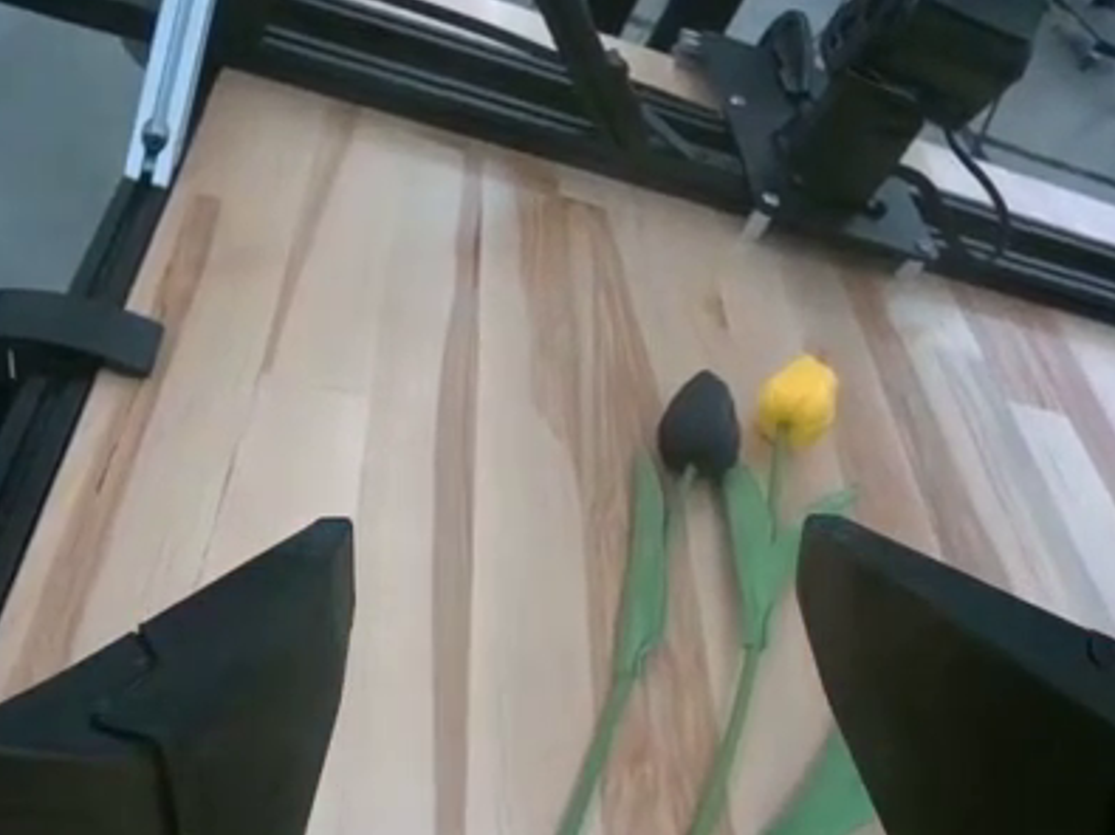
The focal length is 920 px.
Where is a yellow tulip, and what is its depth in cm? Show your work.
Pixel: (800, 399)
Endpoints: (766, 435), (832, 370)
Size in pixels = sqrt((832 - 766)^2 + (435 - 370)^2) = 93 px
Real size ≈ 4.3 cm
Distance from the camera = focal length * real size / size in pixels = 920 * 4.3 / 93 = 42.5 cm
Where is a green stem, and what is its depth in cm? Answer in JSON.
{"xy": [709, 802], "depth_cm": 29.6}
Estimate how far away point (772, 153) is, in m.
0.550
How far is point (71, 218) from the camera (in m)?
1.510
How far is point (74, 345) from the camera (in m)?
0.320
